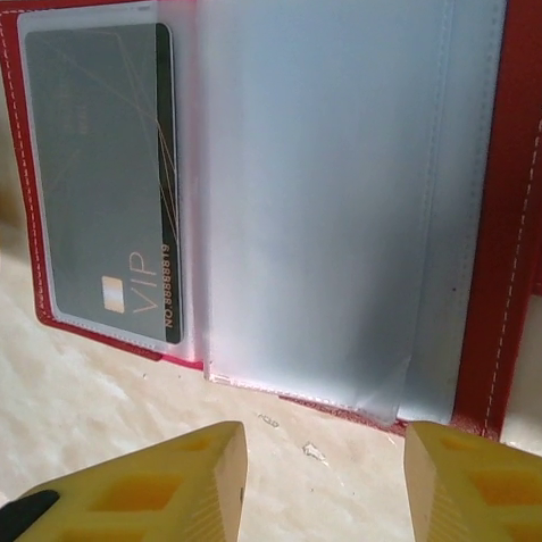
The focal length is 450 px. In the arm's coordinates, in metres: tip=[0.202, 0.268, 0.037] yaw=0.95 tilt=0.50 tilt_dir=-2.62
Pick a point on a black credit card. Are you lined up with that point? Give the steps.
Black credit card: at (99, 81)
Spot straight below the gripper: (371, 384)
Offset right in the picture: about -0.083 m
Offset up in the picture: about 0.080 m
Picture right, in the arm's axes = (cos(yaw), sin(yaw)) = (cos(0.95), sin(0.95)) = (0.582, 0.813)
Picture up, in the arm's axes = (-sin(yaw), cos(yaw)) = (-0.813, 0.582)
Move = offset right * picture right + offset up * picture up = -0.083 * (0.582, 0.813) + 0.080 * (-0.813, 0.582) = (-0.113, -0.021) m
Goal = tip + move = (0.202, 0.268) + (-0.113, -0.021) = (0.089, 0.247) m
Length of the move = sqrt((-0.113)^2 + (-0.021)^2) = 0.115 m
Lined up (within 0.02 m)? 0.115 >= 0.02, so no
